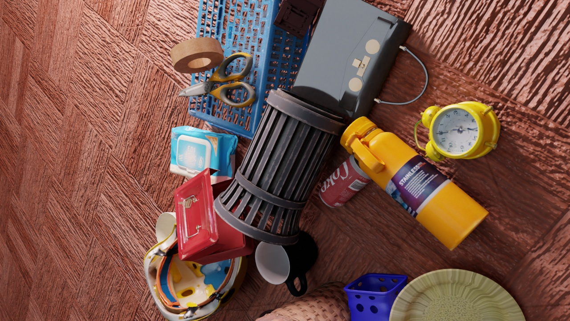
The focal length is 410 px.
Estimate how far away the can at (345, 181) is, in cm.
70.4
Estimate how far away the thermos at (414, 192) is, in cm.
61.0
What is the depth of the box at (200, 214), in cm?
82.1
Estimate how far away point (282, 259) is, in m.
0.732
